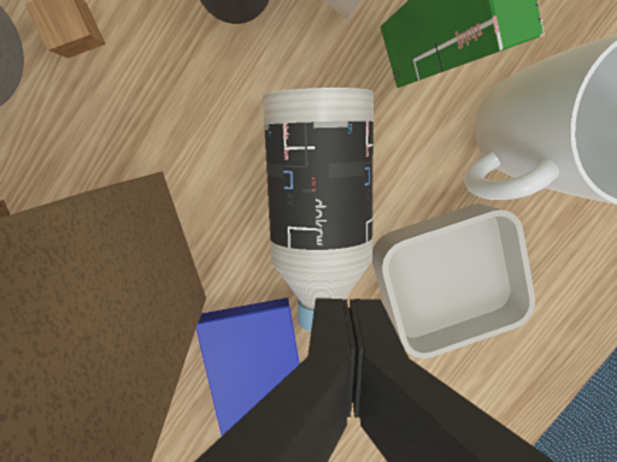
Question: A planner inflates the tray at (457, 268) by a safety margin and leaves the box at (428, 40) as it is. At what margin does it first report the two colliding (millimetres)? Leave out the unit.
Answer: 86

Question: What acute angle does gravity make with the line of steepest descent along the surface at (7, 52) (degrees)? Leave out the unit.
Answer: 2

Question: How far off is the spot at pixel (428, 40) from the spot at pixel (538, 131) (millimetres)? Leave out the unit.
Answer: 67

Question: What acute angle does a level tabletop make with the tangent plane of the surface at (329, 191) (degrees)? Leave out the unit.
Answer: 1

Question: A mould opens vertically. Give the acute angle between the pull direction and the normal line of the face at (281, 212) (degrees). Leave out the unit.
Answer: 53

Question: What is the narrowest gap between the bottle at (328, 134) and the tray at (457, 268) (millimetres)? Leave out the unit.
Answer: 11

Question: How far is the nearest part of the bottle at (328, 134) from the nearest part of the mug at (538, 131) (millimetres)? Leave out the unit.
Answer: 53

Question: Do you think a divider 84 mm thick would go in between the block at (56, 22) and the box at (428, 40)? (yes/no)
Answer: Yes.

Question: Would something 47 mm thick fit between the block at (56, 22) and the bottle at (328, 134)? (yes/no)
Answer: Yes.

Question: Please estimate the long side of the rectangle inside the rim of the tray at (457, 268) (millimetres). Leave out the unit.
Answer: 85

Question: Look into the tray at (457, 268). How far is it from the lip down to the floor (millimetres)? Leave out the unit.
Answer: 21

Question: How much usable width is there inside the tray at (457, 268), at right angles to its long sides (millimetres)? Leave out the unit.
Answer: 75

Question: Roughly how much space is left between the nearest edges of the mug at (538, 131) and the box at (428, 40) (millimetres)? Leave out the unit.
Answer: 35

